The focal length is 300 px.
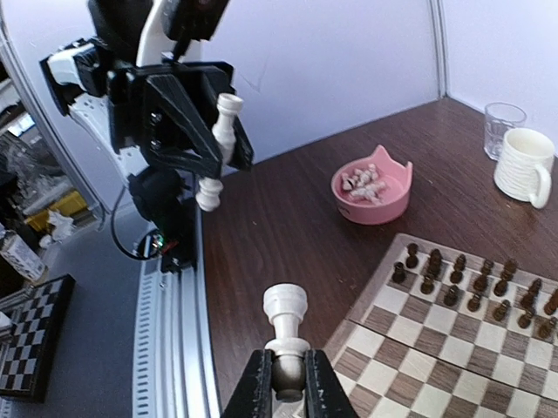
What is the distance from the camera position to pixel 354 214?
43.7cm

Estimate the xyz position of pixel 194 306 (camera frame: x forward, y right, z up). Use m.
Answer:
(0.410, -0.131, -0.148)

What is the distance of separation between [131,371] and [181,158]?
342 mm

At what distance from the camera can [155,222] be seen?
498 mm

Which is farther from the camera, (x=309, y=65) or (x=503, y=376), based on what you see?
(x=309, y=65)

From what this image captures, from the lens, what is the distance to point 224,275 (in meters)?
0.443

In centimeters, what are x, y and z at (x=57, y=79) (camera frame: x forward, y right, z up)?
(36.4, -38.0, 21.3)

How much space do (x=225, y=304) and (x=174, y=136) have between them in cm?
27.9

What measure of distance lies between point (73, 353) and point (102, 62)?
1.511 feet

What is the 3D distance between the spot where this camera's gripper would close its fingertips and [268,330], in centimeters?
27.9

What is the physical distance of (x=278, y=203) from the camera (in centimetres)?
54.0

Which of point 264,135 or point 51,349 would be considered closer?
point 51,349

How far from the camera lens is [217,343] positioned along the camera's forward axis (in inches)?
13.91

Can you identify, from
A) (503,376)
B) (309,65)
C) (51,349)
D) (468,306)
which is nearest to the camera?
(503,376)

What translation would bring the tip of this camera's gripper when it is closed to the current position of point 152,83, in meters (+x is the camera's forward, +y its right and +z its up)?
(0.074, -0.086, 0.134)

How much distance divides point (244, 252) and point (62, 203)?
2.115 feet

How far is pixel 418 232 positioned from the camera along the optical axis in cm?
40.0

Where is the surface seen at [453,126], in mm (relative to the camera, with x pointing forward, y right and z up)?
(578, 387, 181)

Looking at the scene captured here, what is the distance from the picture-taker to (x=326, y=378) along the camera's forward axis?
0.235ft

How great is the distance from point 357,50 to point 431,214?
17.74 inches

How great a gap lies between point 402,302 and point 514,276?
14.7cm

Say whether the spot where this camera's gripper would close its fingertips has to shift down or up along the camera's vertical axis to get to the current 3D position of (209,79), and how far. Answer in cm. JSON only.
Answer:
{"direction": "up", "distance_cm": 14.3}

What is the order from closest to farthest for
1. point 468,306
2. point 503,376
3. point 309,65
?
point 503,376, point 468,306, point 309,65

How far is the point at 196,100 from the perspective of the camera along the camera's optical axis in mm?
204

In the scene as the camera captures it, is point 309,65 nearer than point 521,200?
No

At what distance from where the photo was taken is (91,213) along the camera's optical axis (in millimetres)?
719

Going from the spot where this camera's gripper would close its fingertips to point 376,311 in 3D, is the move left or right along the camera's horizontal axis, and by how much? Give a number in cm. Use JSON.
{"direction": "right", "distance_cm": 10.1}
